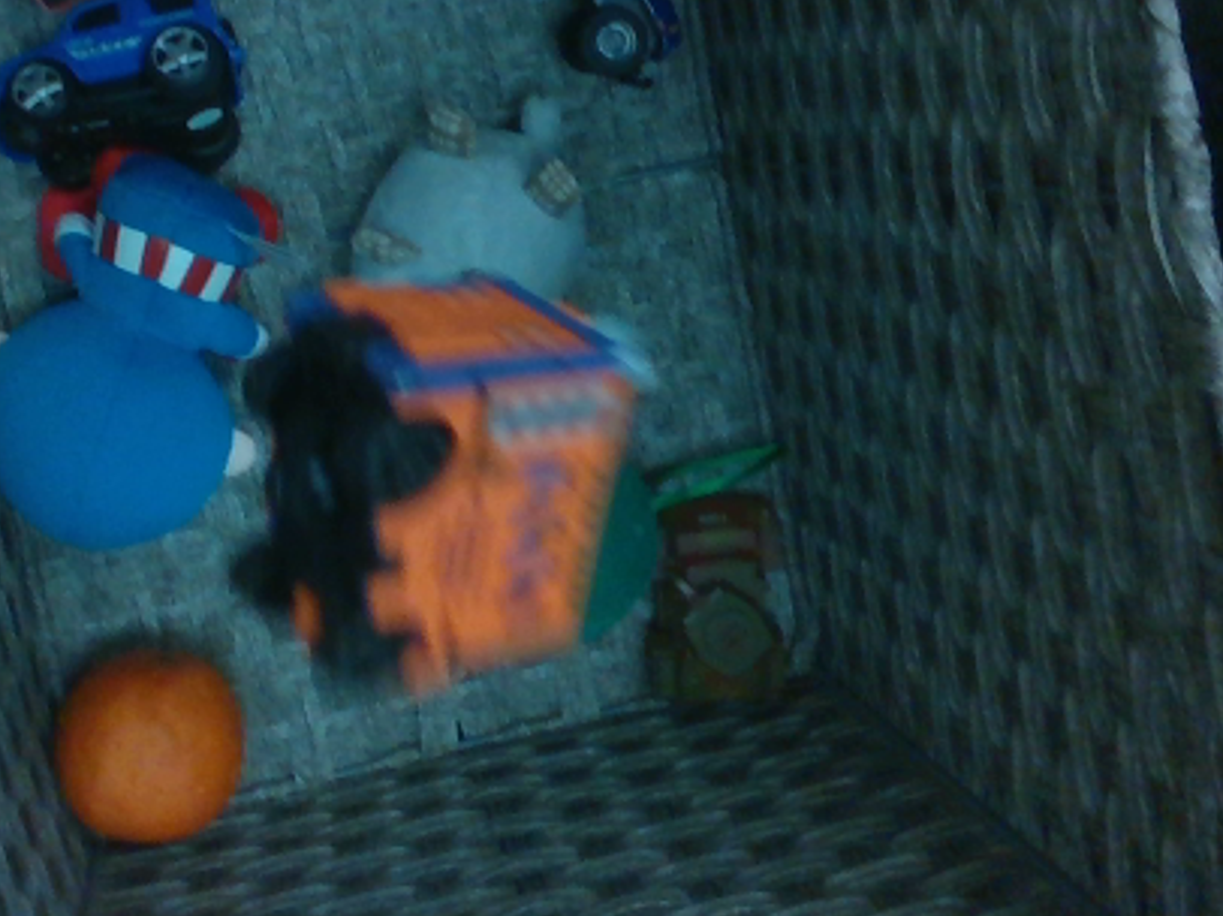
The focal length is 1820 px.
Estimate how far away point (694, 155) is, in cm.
45.4
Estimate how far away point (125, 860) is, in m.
0.45
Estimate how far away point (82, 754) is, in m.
0.43
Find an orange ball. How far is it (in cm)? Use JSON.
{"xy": [152, 745], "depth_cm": 42.8}
